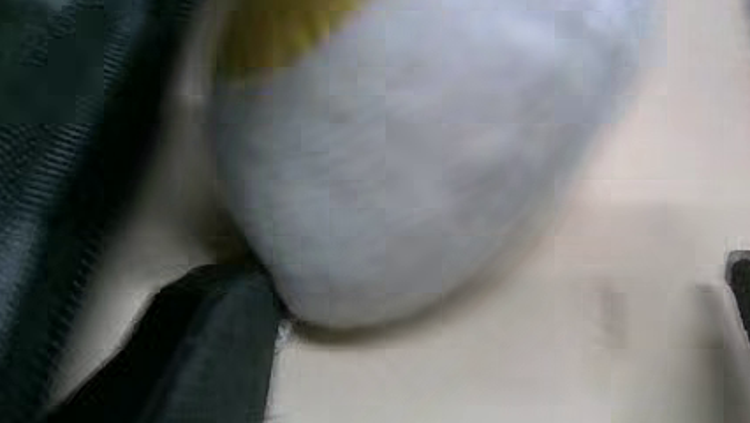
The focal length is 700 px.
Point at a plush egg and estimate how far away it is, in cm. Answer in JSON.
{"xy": [442, 85], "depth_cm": 7.2}
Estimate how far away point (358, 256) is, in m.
0.080
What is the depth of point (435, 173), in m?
0.076
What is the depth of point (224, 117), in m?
0.076
